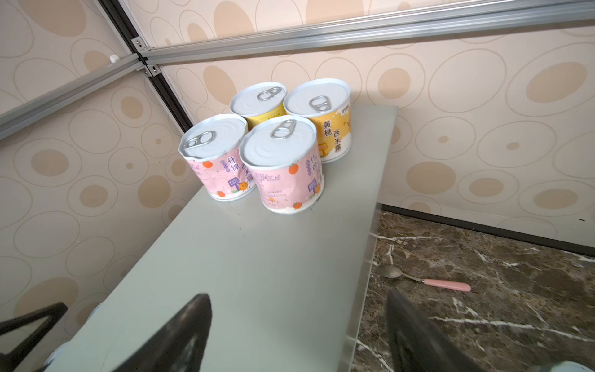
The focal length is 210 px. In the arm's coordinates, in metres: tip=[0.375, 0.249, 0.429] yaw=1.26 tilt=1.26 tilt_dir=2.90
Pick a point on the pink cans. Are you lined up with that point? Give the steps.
Pink cans: at (279, 167)
Going straight down, the gripper lands at: (315, 338)
Offset right in the image ≈ -0.014 m
Offset up in the image ≈ 0.100 m
Image right, in the arm's axes = (cos(yaw), sin(yaw)) = (cos(1.26), sin(1.26)) = (0.306, 0.952)
Image up, in the arm's axes = (-sin(yaw), cos(yaw)) = (-0.952, 0.306)
Move = offset right * image right + offset up * image up = -0.014 * (0.306, 0.952) + 0.100 * (-0.952, 0.306) = (-0.099, 0.017) m
Target = tip + move = (0.375, 0.249) + (-0.099, 0.017) = (0.276, 0.266) m
Length of the move = sqrt((-0.099)^2 + 0.017^2) = 0.100 m
Lined up (within 0.02 m)? 0.100 >= 0.02, so no
